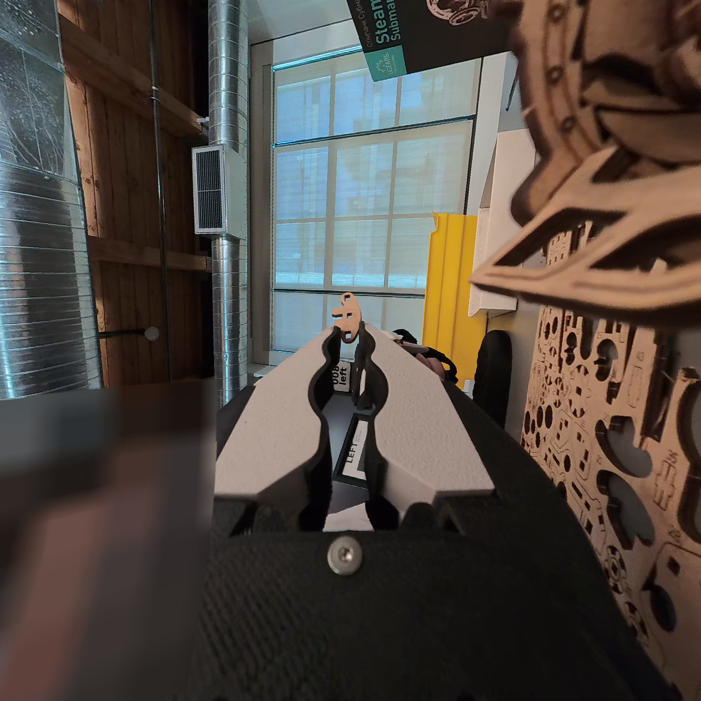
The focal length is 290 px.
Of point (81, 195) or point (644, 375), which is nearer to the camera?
point (644, 375)

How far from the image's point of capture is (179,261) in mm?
2659

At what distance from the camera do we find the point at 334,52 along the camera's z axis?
286.2 centimetres

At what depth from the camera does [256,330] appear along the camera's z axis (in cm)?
349.9

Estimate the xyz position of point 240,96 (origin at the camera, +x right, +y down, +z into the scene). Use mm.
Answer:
(-955, -2197, 2544)

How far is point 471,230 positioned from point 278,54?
3960 mm

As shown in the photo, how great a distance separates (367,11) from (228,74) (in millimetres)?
3159

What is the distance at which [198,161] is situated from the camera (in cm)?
248.5

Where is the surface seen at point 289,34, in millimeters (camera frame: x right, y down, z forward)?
(-614, -3168, 2952)

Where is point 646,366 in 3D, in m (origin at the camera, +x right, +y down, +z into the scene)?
(0.087, 0.005, 0.086)

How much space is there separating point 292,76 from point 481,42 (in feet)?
12.726

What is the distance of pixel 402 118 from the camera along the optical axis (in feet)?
9.129

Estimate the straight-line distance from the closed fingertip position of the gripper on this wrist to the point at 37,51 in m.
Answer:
2.423

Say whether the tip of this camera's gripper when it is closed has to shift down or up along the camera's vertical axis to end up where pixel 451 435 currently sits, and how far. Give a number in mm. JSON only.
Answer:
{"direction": "down", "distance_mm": 35}

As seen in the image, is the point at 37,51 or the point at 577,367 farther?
the point at 37,51

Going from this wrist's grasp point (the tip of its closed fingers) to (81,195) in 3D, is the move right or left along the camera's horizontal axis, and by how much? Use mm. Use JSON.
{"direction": "left", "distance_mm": 1471}

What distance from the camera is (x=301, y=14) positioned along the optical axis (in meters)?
2.733

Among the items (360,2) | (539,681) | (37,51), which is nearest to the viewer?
(539,681)

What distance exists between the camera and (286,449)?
2.89 inches

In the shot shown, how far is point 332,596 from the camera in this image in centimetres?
4.5

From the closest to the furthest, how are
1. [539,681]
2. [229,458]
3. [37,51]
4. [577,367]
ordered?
1. [539,681]
2. [229,458]
3. [577,367]
4. [37,51]

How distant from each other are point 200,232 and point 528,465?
303.0cm

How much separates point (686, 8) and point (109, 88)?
11.472 ft

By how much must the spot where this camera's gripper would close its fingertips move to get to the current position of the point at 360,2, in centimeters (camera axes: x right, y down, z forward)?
(1.1, -29.2, 10.4)

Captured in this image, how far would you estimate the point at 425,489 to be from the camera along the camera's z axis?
0.065 m

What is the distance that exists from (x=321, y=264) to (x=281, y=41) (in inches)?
88.70

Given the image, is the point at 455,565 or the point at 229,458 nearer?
the point at 455,565
